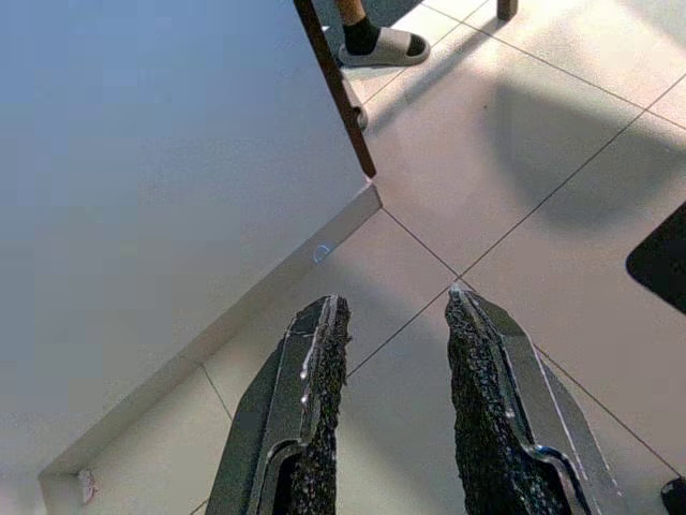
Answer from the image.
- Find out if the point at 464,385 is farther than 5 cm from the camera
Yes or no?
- yes
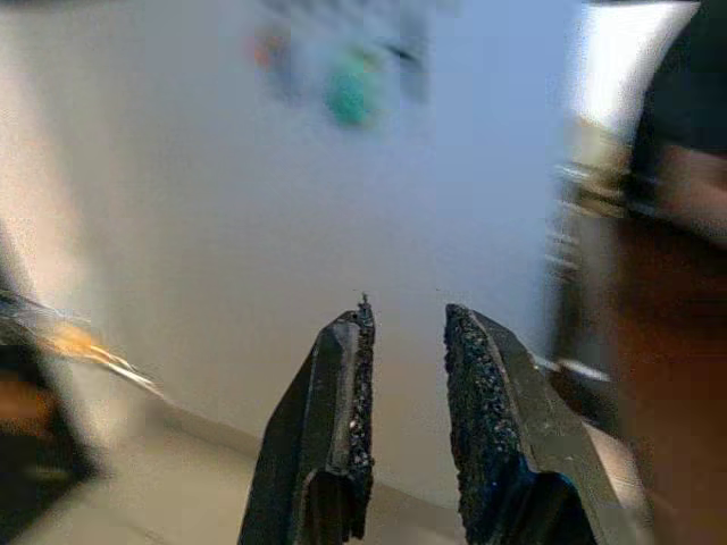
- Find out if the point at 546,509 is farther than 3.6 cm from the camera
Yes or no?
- yes
